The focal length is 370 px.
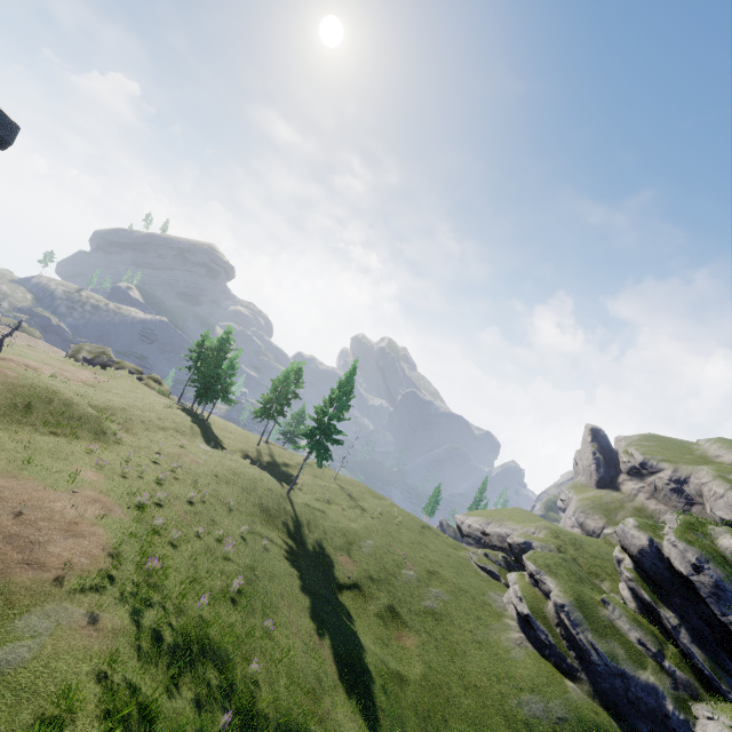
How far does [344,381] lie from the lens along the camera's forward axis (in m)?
37.7

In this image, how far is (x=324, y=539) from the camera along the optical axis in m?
33.3

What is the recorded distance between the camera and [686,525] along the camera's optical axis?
31922mm

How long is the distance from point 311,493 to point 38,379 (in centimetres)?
2839

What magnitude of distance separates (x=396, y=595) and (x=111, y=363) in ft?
200

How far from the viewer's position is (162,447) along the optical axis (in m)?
30.5

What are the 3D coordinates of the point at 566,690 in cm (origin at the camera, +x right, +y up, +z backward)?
(1447, -2338, -2639)

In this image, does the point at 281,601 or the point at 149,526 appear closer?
the point at 149,526

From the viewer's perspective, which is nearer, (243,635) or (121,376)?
(243,635)

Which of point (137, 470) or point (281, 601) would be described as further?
point (137, 470)

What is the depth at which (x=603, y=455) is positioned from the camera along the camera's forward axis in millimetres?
66562

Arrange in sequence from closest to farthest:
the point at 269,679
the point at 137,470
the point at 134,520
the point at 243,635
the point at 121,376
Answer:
1. the point at 269,679
2. the point at 243,635
3. the point at 134,520
4. the point at 137,470
5. the point at 121,376

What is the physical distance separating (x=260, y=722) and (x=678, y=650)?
32119 mm

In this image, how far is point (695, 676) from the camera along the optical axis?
87.7 feet

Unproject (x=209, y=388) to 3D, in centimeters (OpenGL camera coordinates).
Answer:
(-2157, -308, -5056)

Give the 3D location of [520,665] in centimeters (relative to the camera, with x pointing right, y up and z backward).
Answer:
(1174, -2266, -2773)

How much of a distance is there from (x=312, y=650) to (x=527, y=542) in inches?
1316

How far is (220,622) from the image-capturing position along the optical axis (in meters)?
16.7

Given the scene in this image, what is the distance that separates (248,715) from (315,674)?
18.4 feet

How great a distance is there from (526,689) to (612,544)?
28.1 meters

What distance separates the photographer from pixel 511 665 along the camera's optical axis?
27578 mm

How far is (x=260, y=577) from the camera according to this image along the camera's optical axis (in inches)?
906

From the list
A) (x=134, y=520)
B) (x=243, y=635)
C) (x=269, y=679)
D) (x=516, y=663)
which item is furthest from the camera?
(x=516, y=663)
